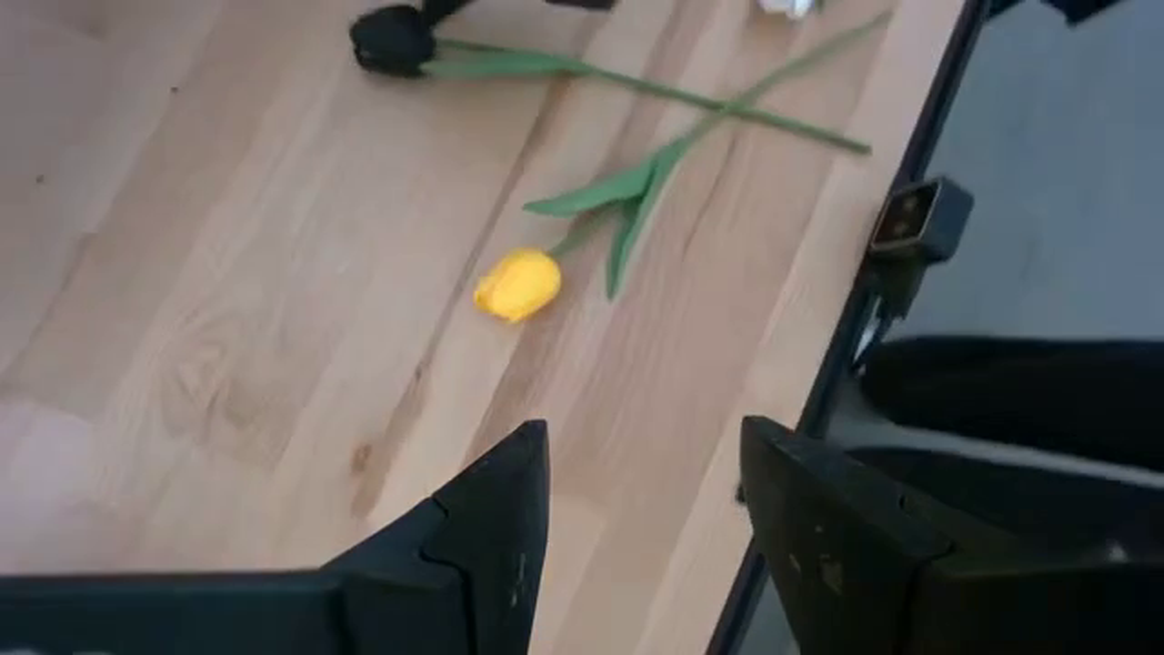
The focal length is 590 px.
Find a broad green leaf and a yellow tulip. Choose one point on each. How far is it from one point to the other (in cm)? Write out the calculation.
Broad green leaf: pixel (624, 184), depth ≈ 36.8 cm
Yellow tulip: pixel (519, 288), depth ≈ 32.4 cm
Difference in the image plane ≈ 9.1 cm
Depth difference = 36.8 - 32.4 = 4.4 cm
Straight-line distance = √(difference in the image plane² + depth difference²) = √(9.1² + 4.4²) = 10.1 cm
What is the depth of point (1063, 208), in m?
1.220
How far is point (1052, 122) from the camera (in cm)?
122.1
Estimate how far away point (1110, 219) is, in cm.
123.5
